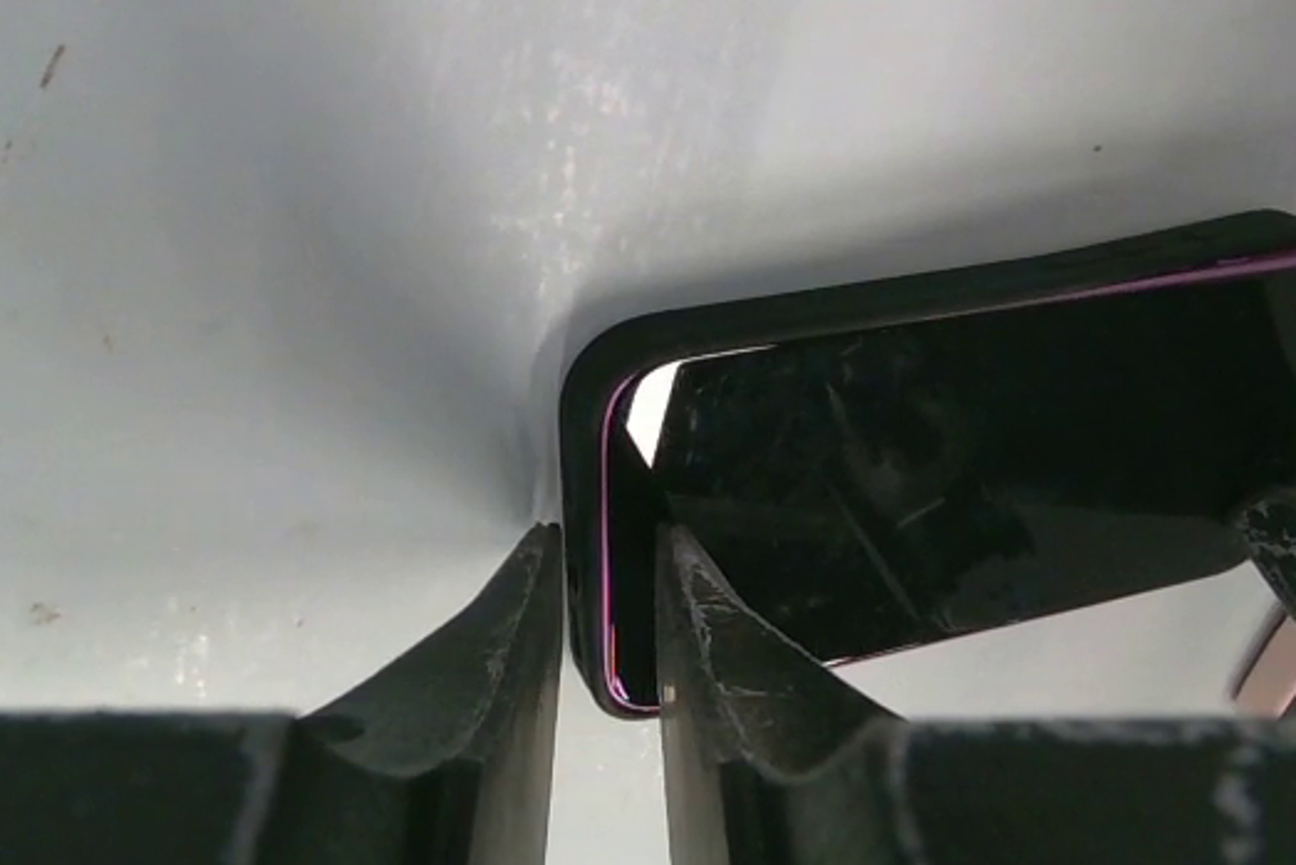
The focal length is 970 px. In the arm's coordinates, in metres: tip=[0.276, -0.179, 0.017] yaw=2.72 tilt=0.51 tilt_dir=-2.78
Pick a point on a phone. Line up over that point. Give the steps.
Phone: at (913, 459)
Spot straight below the gripper: (603, 544)
Gap right in the picture ≈ 0.055 m
Gap up in the picture ≈ 0.004 m
Picture right, in the arm's axes = (cos(yaw), sin(yaw)) = (cos(2.72), sin(2.72)) = (-0.912, 0.409)
Picture up, in the arm's axes = (-sin(yaw), cos(yaw)) = (-0.409, -0.912)
Move = gap right * picture right + gap up * picture up = 0.055 * (-0.912, 0.409) + 0.004 * (-0.409, -0.912) = (-0.052, 0.019) m
Goal = tip + move = (0.276, -0.179) + (-0.052, 0.019) = (0.224, -0.160) m
Distance to move = sqrt((-0.052)^2 + 0.019^2) = 0.055 m
Lined up before moving (within 0.02 m)? 0.055 >= 0.02, so no
